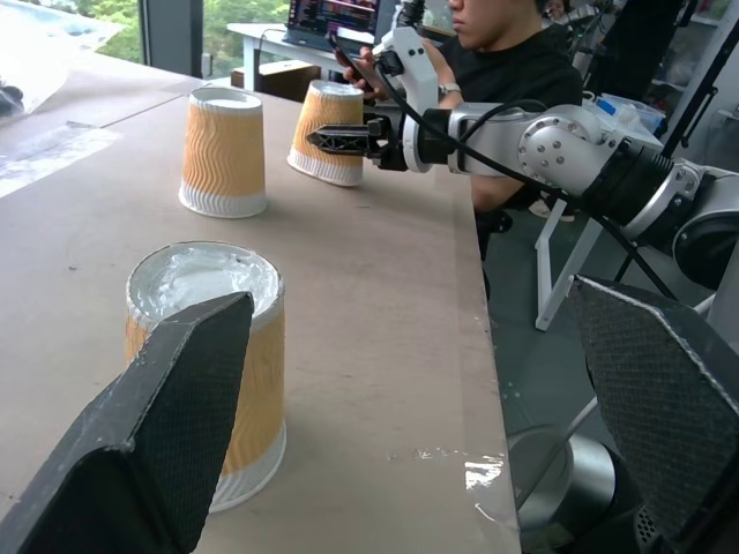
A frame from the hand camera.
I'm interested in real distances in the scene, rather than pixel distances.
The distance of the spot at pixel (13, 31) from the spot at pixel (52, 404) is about 562 millimetres.
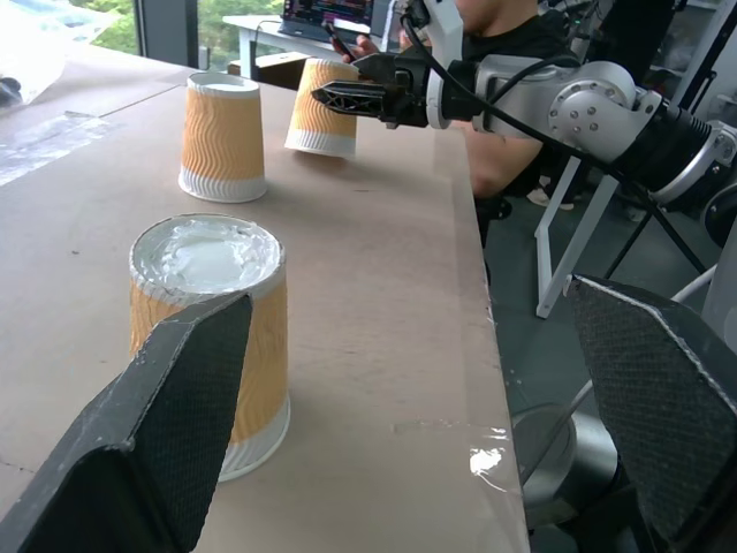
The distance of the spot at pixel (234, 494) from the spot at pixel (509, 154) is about 745 millimetres.
